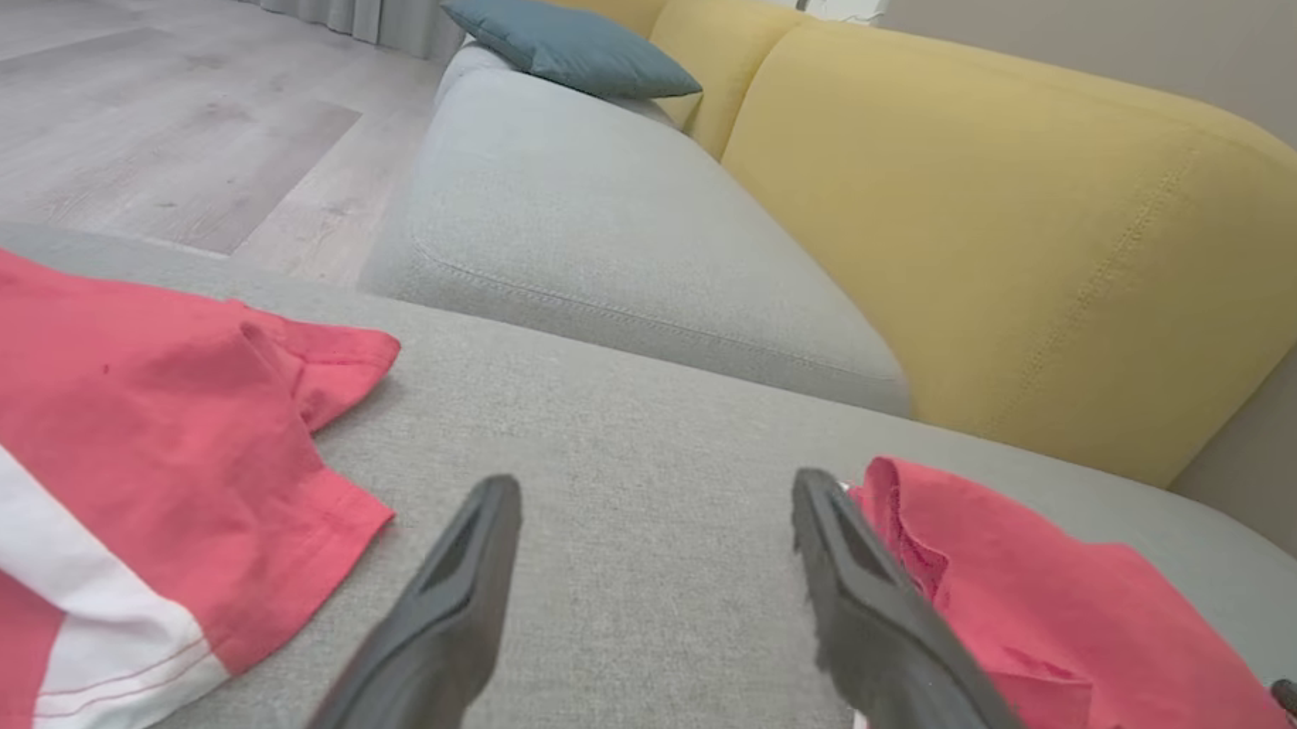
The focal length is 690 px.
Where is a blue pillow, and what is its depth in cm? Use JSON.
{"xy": [554, 40], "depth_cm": 149.9}
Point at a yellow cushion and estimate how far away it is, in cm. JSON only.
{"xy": [1076, 235], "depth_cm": 64.1}
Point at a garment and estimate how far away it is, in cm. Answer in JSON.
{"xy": [31, 422], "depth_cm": 18.6}
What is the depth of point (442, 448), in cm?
28.9
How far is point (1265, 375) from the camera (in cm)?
71.5
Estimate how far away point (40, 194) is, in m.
1.079
